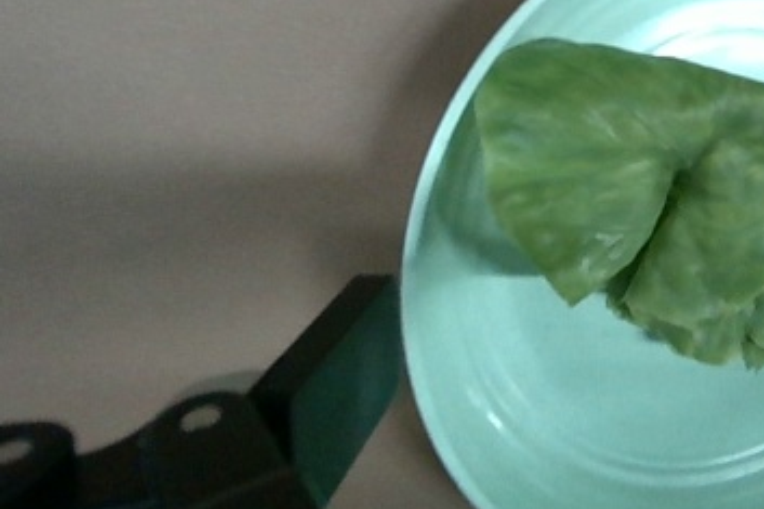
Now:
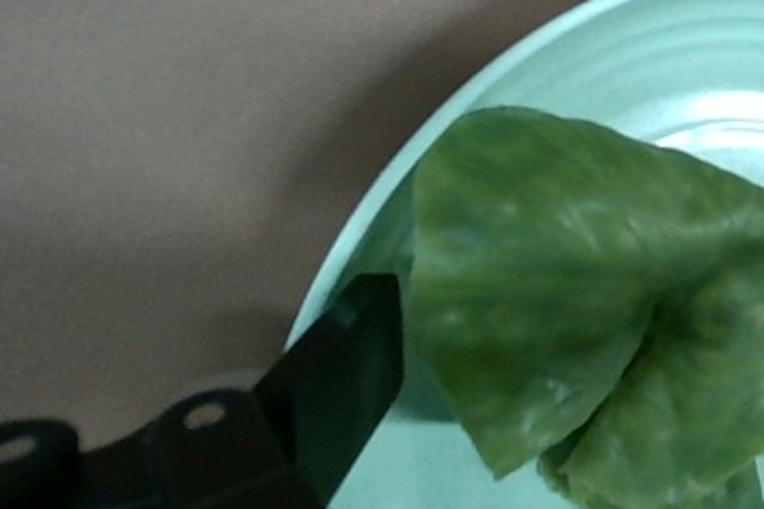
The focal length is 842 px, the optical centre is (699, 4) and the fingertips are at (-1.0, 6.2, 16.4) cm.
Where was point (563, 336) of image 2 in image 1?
[603, 202]
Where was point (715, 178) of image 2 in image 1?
[700, 74]
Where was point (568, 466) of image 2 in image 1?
[626, 296]
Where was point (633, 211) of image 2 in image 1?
[638, 106]
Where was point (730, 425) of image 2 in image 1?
[745, 258]
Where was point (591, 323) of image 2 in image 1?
[623, 191]
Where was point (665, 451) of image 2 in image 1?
[697, 280]
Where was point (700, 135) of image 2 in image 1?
[698, 37]
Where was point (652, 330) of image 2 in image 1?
[673, 191]
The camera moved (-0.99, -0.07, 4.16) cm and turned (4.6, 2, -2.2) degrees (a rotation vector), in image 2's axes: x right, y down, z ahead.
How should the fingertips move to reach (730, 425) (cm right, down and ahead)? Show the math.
Same point in image 1: (745, 258)
Lens distortion: small
Without the rotation = (745, 258) rotated by (-4.6, -2, 2.2) degrees = (705, 334)
Shift in y = 334 - 425 = -91 px
Pixels from centre = 334 - 4 = 330 px
Depth = (focal length * move down - pixels from centre * move ahead) / shift = (842 * (-0.07) - 330 * 4.16) / (-91) = (-58.94 - 1372.8) / (-91) = -1431.74 / (-91) = 15.7 cm
Right of the camera = (x - centre x) * depth / focal length = (730 - 699) * 15.7 / 842 = 0.6 cm
Down from the camera = (y - centre y) * depth / focal length = (425 - 4) * 15.7 / 842 = 7.8 cm
From the fingertips = (right, down, depth) - fingertips = (0.6, 7.8, 15.7) - (-1.0, 6.2, 16.4) = (1.6, 1.6, -0.7) cm
Between the fingers? maybe
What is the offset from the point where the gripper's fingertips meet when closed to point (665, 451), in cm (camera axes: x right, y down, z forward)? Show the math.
Same point in image 1: (697, 280)
Lens distortion: small
Without the rotation = (697, 280) rotated by (-4.6, -2, 2.2) degrees = (655, 356)
Shift in y = 356 - 451 = -95 px
Pixels from centre = 356 - 4 = 352 px
Depth = (focal length * move down - pixels from centre * move ahead) / shift = (842 * (-0.07) - 352 * 4.16) / (-95) = (-58.94 - 1464.32) / (-95) = -1523.26 / (-95) = 16.0 cm
Right of the camera = (x - centre x) * depth / focal length = (665 - 699) * 16.0 / 842 = -0.6 cm
Down from the camera = (y - centre y) * depth / focal length = (451 - 4) * 16.0 / 842 = 8.5 cm
From the fingertips = (right, down, depth) - fingertips = (-0.6, 8.5, 16.0) - (-1.0, 6.2, 16.4) = (0.4, 2.3, -0.4) cm
Between the fingers? no
